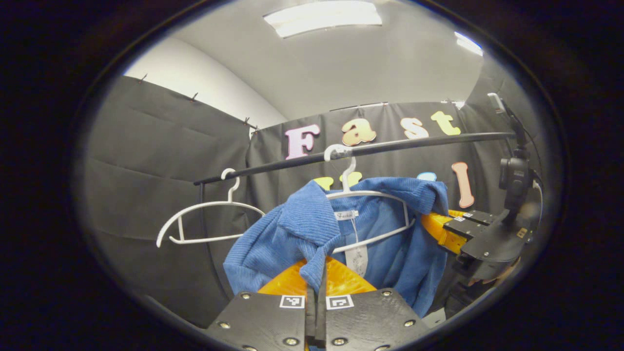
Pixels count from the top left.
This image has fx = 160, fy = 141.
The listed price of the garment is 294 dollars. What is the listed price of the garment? 294 dollars
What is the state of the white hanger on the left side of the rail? The hanger is empty, with no garment on it.
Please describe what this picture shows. A robotic gripper with yellow fingers is holding a blue corduroy garment that hangs on a white hanger from a dark rail, with another white hanger beside it and colourful letters on a dark backdrop.
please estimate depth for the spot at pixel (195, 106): 84.0 cm
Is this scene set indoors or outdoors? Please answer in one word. Indoors
